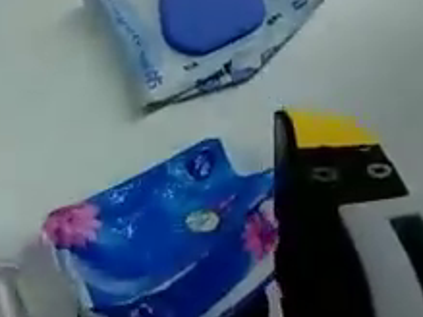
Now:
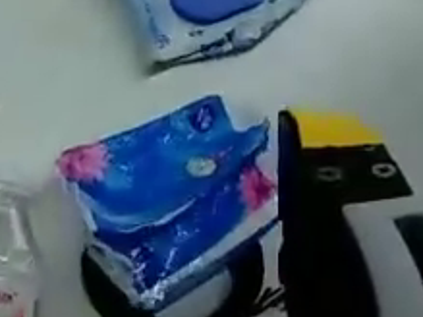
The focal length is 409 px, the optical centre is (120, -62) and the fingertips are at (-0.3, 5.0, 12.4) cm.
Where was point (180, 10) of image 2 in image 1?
[173, 41]
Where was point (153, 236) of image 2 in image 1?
[152, 300]
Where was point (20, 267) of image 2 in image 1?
out of view
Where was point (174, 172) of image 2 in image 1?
[173, 227]
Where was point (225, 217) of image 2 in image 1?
[229, 273]
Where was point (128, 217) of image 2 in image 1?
[126, 284]
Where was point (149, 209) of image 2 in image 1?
[148, 274]
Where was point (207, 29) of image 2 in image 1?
[203, 61]
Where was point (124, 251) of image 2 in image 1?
out of view
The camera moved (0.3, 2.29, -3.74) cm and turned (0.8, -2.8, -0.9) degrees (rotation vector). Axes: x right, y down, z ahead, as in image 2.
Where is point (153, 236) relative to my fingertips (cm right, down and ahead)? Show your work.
Match in image 1: (152, 300)
Lens distortion: too large to triangulate
Depth by eye: about 18.2 cm
Right of the camera: about 1.9 cm
Down from the camera: about 16.5 cm
From the fingertips = (right, down, depth) - fingertips = (1.9, 16.5, 18.2) - (-0.3, 5.0, 12.4) = (2.2, 11.5, 5.8) cm
If I closed now, would that point be between the fingertips? no
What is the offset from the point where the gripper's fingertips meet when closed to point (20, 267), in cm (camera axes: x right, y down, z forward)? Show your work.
Match in image 1: out of view, so can't triangulate
Depth by eye: about 14.0 cm
Right of the camera: about -4.7 cm
Down from the camera: about 15.3 cm
From the fingertips = (right, down, depth) - fingertips = (-4.7, 15.3, 14.0) - (-0.3, 5.0, 12.4) = (-4.4, 10.3, 1.6) cm
If I closed now, would that point be between the fingertips? no
